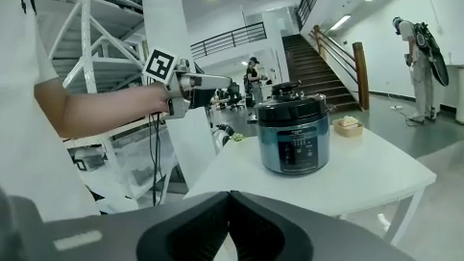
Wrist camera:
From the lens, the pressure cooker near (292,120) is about 15 in away.
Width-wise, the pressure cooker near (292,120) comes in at 9 in.
